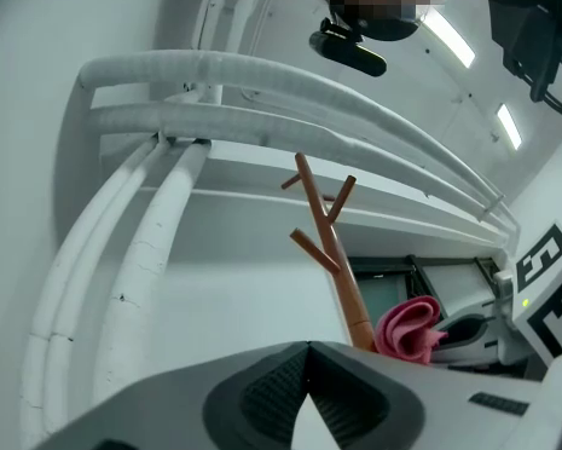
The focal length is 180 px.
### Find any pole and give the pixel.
(x=337, y=259)

